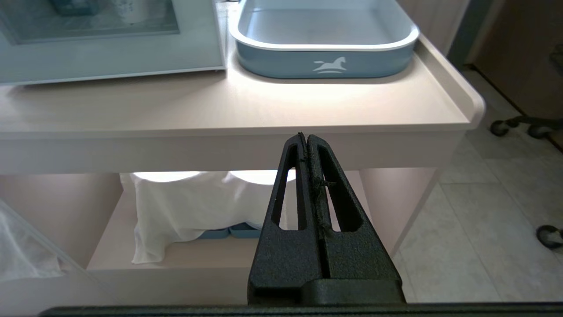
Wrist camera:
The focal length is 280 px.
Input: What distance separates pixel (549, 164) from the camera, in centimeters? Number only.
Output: 156.4
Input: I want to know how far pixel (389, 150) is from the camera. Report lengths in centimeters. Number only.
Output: 45.5
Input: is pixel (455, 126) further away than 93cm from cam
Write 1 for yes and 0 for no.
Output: 0
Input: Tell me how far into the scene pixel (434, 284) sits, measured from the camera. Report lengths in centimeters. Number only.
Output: 112.9
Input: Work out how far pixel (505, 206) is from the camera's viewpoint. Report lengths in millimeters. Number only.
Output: 1382
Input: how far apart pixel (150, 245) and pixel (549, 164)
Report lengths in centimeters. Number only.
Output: 200.4
